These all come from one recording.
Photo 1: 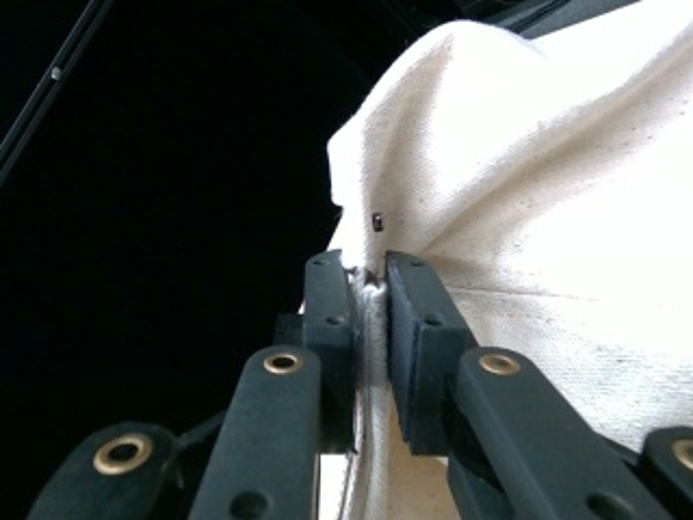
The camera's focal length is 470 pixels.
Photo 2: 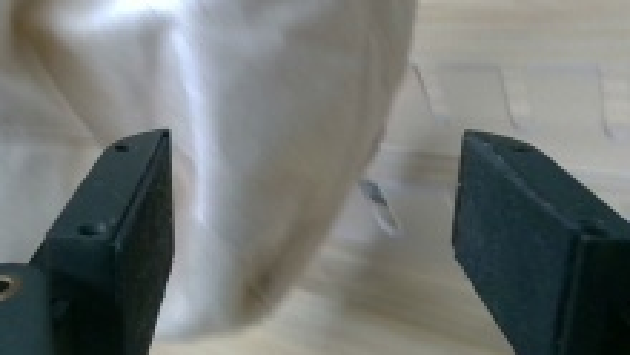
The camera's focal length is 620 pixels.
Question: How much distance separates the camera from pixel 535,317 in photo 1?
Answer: 15.1 centimetres

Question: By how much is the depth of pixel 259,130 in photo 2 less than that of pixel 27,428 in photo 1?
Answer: 75.4 centimetres

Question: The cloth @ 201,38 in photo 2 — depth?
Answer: 15.6 centimetres

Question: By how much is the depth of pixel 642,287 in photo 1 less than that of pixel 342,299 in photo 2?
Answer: 17.3 centimetres

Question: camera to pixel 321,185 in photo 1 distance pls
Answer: 121.4 centimetres

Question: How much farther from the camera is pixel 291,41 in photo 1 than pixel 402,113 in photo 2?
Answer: 79.1 centimetres

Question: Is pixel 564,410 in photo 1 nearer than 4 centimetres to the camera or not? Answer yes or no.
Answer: no

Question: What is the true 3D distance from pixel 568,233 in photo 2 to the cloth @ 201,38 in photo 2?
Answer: 10.8 centimetres

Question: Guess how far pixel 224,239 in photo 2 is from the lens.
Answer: 17.2 centimetres

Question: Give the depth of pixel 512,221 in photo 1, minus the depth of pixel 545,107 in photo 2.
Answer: -13.3 centimetres

